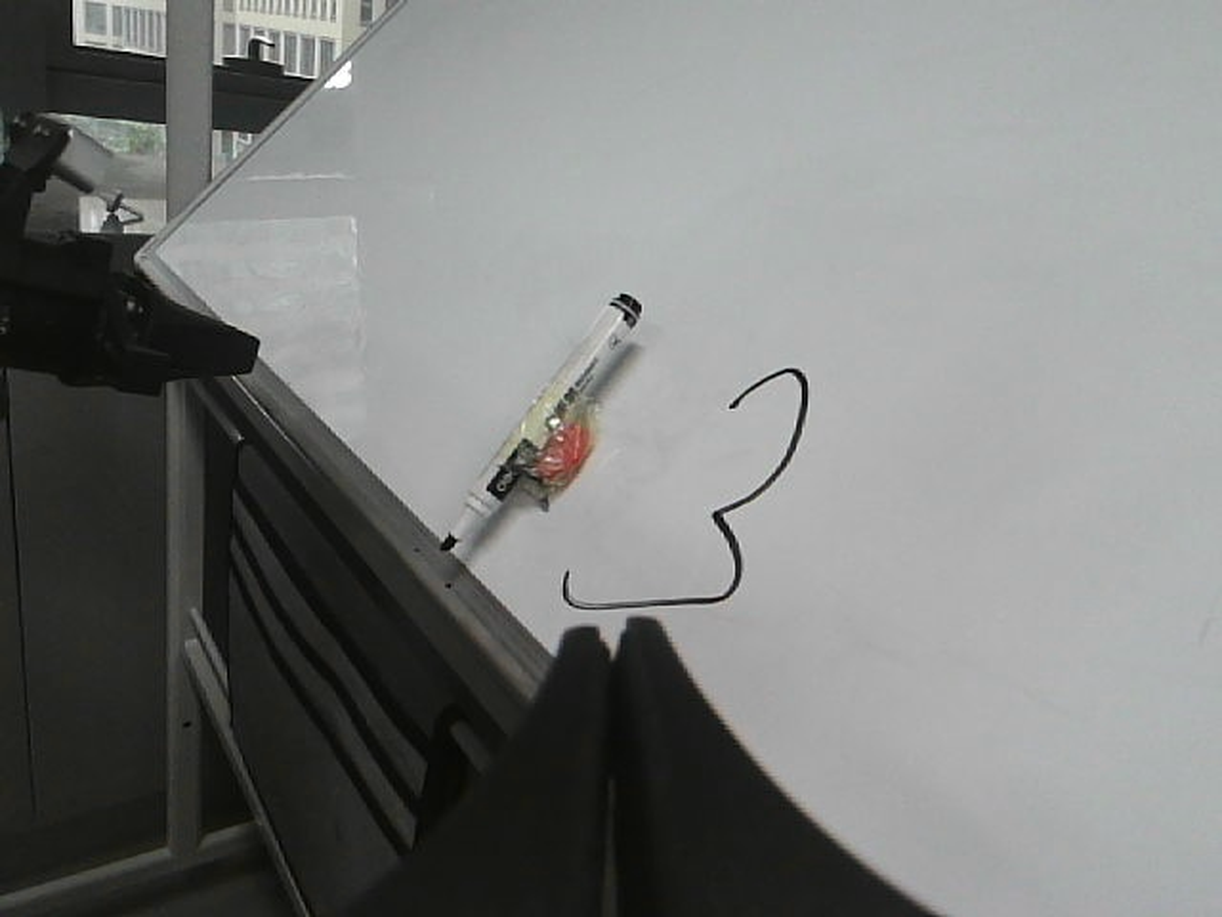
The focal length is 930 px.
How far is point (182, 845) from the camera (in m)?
1.149
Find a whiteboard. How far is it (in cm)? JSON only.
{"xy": [944, 209], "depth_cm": 38.2}
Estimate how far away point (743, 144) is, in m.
0.480
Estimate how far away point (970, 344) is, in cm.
33.8
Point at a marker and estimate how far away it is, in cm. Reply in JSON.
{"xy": [617, 319], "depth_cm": 41.4}
